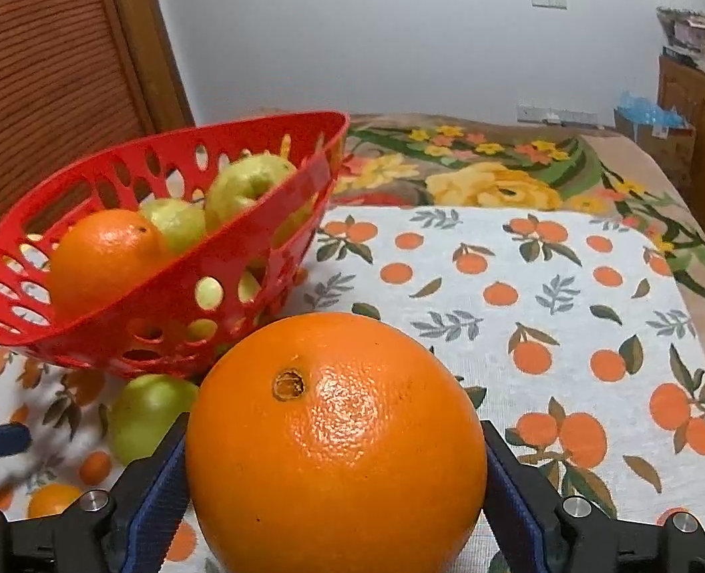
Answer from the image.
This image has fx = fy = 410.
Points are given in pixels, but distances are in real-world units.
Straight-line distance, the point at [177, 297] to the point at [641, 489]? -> About 0.20m, straight-line.
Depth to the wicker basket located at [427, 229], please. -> I don't see any wicker basket in this image.
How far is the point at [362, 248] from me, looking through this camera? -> It's about 0.29m away.
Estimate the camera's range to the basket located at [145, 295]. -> Roughly 0.12m from the viewpoint.
